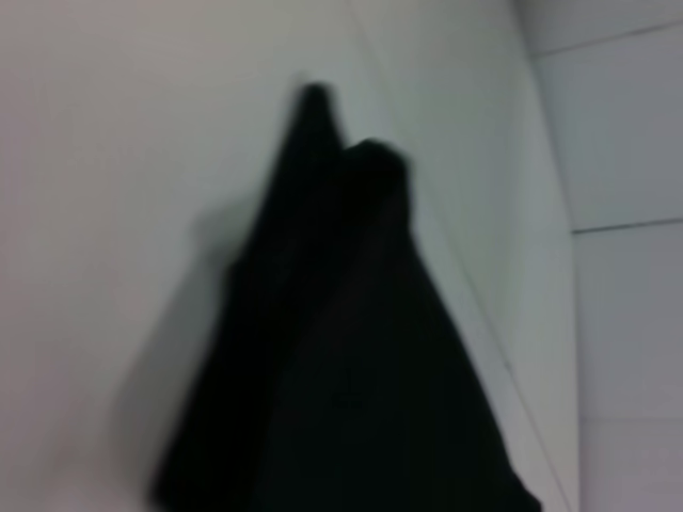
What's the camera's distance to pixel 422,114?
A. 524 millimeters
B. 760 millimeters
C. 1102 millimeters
A
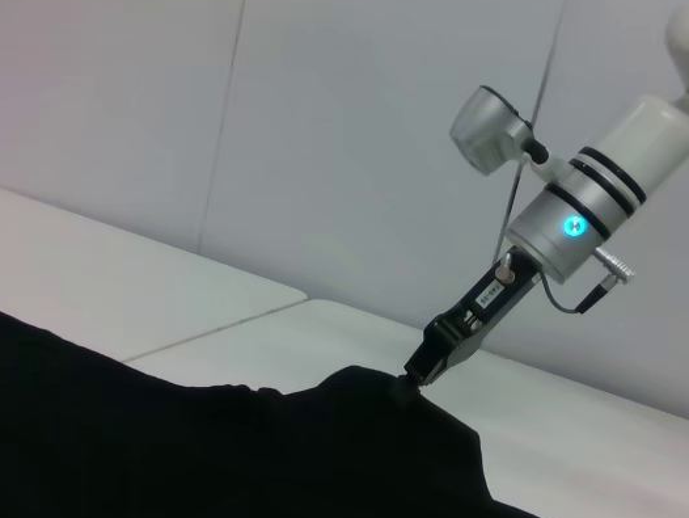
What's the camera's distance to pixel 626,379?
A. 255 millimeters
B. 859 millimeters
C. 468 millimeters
B
